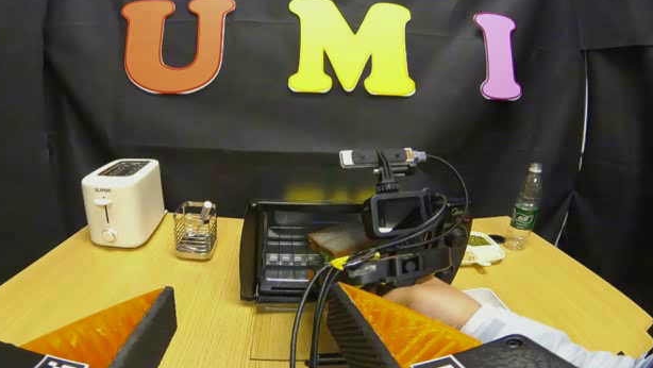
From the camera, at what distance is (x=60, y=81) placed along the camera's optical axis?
65.3 centimetres

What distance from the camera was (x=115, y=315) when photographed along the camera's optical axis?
0.342 feet

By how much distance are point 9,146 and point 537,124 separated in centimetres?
146.7

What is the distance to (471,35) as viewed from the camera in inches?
31.94

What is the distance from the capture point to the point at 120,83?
27.59 inches

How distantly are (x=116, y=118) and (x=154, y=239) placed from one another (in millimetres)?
387

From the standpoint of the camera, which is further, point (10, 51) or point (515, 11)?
point (515, 11)

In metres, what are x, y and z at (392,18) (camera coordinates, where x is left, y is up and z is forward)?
(-0.192, 0.471, 0.773)

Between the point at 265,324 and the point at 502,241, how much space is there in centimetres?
56.0

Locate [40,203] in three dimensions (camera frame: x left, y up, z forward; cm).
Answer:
(74.3, -8.7, 66.6)

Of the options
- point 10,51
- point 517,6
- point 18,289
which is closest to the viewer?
point 18,289

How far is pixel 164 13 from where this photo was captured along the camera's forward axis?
2.215 ft

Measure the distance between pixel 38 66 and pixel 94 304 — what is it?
2.316 feet

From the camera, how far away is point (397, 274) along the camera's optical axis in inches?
12.17

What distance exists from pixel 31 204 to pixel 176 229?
49.2 cm

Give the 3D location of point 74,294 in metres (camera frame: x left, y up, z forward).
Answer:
(0.360, -0.205, 0.383)

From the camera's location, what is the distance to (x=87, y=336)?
0.085m

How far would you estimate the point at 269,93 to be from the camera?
0.771 m

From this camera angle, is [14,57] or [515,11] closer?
[14,57]

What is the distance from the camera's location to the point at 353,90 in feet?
2.628

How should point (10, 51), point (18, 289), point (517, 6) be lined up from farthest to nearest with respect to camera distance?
point (517, 6) > point (10, 51) > point (18, 289)

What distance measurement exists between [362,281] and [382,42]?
0.703m
